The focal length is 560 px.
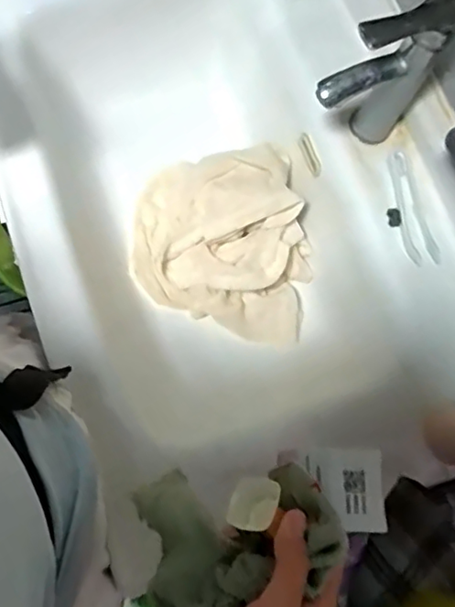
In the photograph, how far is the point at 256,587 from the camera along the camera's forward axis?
30.1 cm

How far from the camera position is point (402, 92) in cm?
62.1

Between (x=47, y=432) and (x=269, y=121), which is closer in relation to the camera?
(x=47, y=432)

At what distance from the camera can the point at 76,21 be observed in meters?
0.71

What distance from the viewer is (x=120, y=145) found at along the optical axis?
773 millimetres

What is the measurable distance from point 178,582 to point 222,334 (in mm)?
447

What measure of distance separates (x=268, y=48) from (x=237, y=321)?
1.201 ft

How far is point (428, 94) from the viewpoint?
67.2 centimetres

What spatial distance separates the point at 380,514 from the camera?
1.363ft

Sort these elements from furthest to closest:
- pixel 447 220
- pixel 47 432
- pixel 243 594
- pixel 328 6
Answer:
pixel 328 6
pixel 447 220
pixel 47 432
pixel 243 594

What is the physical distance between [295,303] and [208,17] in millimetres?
394

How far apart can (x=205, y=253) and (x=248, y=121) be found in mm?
206

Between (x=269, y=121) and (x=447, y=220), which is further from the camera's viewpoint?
(x=269, y=121)

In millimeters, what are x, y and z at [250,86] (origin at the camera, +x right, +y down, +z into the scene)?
(28, -296, 779)

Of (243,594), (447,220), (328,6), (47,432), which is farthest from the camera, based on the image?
(328,6)

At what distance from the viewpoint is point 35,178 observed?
62.2cm

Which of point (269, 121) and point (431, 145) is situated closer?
point (431, 145)

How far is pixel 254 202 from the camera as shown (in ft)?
2.23

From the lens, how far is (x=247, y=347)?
753 millimetres

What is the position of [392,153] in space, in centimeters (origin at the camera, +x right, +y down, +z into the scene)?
(18.7, -17.3, 67.7)

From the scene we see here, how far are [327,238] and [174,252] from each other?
0.20 meters

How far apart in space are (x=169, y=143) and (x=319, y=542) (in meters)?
0.61

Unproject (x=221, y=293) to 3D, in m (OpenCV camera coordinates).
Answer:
(-0.011, -0.013, 0.740)
